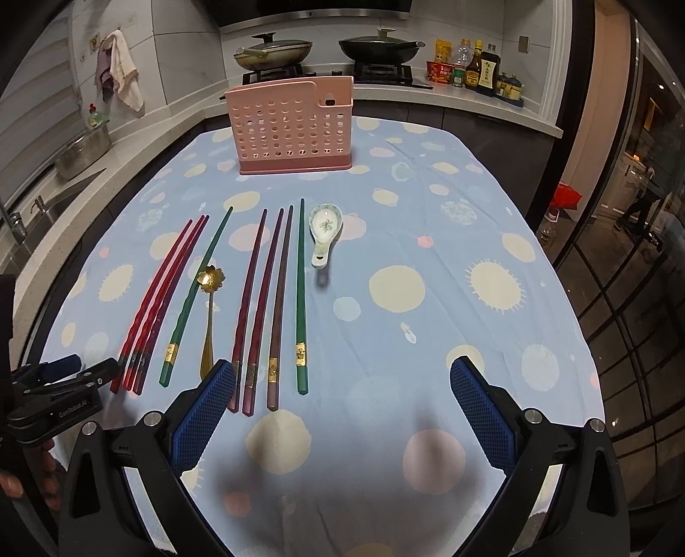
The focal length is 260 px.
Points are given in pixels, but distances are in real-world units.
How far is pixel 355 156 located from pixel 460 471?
0.452 metres

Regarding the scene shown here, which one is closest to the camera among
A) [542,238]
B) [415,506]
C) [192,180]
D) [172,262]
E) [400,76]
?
[415,506]

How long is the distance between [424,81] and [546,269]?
1.075 m

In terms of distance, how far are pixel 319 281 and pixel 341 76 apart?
321 mm

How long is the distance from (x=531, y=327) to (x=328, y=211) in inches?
9.94

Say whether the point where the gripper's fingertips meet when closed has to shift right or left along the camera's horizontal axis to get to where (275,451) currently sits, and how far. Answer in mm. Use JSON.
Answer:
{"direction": "left", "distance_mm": 48}

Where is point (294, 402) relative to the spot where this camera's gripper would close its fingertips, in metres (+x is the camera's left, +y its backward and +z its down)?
(0.037, -0.045, 0.045)

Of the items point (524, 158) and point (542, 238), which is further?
point (542, 238)

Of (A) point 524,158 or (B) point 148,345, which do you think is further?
(A) point 524,158

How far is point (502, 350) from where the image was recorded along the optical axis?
196 millimetres

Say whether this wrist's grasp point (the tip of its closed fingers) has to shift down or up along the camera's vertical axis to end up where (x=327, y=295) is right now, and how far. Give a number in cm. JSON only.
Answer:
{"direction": "up", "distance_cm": 3.0}

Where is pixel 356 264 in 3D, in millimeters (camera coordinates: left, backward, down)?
(-12, -258, -23)

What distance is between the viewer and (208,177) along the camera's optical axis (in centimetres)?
38.7

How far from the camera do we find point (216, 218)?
1.020 ft

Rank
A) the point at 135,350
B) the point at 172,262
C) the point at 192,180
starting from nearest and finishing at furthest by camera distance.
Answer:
the point at 135,350 < the point at 172,262 < the point at 192,180

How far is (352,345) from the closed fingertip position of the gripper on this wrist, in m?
0.075

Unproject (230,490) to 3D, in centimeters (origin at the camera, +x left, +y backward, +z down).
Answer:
(7.8, -12.9, 13.8)

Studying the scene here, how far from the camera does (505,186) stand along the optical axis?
88.8cm

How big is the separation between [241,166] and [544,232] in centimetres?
148.4

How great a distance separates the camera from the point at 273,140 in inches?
13.45

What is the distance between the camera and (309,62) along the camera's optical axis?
94.1cm

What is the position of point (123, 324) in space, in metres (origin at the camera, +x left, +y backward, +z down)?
(0.237, -0.210, 0.039)

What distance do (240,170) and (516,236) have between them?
430mm

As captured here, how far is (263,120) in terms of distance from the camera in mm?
318

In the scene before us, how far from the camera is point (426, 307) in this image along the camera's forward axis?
225mm

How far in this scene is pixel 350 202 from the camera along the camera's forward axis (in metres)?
0.322

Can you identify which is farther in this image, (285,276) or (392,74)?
(392,74)
